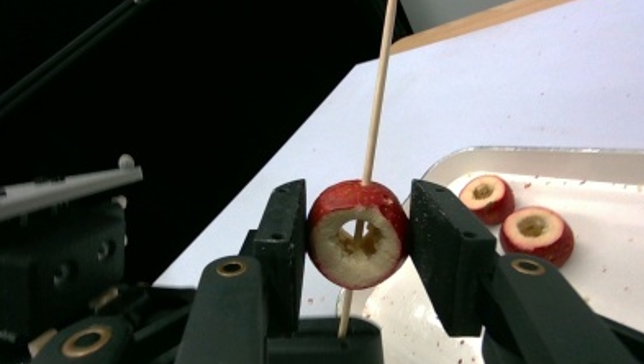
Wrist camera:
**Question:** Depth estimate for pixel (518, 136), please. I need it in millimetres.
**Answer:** 248 mm.

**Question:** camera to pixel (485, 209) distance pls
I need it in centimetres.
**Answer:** 19.6 cm.

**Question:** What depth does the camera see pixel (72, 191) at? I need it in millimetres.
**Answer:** 125 mm.

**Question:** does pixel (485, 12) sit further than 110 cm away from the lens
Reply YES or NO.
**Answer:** NO.

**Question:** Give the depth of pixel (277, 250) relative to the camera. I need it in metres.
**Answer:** 0.071 m.

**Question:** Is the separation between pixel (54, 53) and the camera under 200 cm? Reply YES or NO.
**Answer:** YES.

